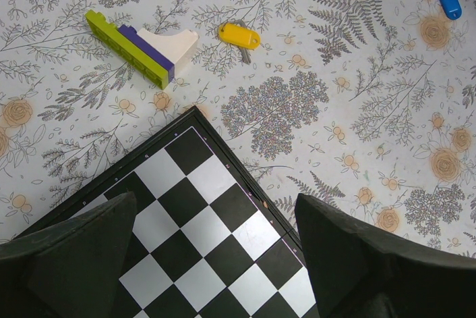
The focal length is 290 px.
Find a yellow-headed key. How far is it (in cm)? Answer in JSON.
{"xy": [236, 35], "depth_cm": 32.3}
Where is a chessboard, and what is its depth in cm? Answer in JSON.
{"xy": [213, 270], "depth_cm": 27.6}
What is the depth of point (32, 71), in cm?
29.3
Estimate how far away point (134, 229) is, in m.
0.270
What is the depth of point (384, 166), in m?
0.339
